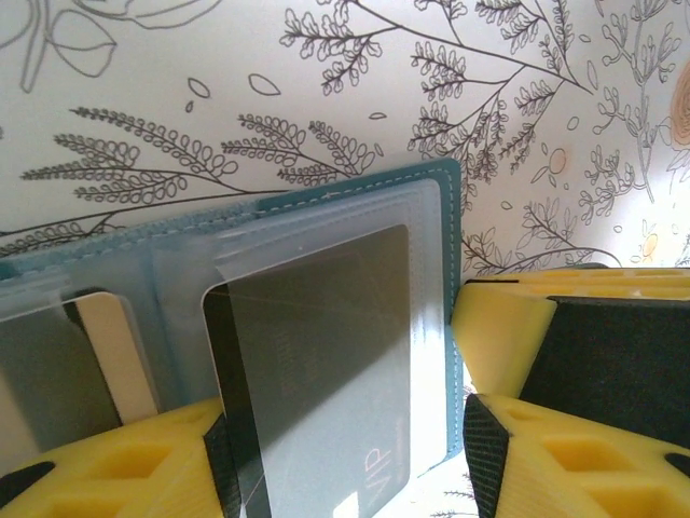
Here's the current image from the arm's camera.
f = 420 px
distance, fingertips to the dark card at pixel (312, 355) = 17 mm
